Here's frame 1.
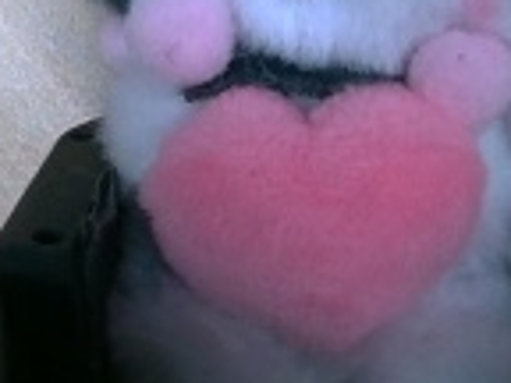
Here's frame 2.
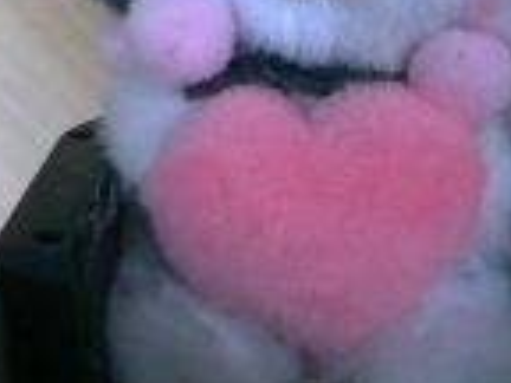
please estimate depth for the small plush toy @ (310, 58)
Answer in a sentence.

The camera is separated from the small plush toy @ (310, 58) by 6.7 cm.

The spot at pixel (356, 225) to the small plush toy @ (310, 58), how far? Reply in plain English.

Straight-line distance, the spot at pixel (356, 225) to the small plush toy @ (310, 58): 1.6 cm.

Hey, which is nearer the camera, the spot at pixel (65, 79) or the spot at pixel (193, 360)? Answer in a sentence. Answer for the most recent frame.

Measured from the camera, the closer of the spot at pixel (65, 79) and the spot at pixel (193, 360) is the spot at pixel (193, 360).

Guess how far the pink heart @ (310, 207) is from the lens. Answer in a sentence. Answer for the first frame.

The depth at the pink heart @ (310, 207) is 6.0 cm.

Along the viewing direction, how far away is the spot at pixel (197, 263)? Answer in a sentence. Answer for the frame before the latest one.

The camera is separated from the spot at pixel (197, 263) by 6.4 cm.

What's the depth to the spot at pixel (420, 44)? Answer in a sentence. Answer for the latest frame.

From where the picture was taken, the spot at pixel (420, 44) is about 6.5 cm away.

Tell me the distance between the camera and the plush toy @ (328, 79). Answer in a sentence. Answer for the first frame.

The camera is separated from the plush toy @ (328, 79) by 6.7 cm.

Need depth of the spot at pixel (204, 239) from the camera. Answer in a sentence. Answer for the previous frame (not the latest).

From the lens, the spot at pixel (204, 239) is about 6.3 cm away.

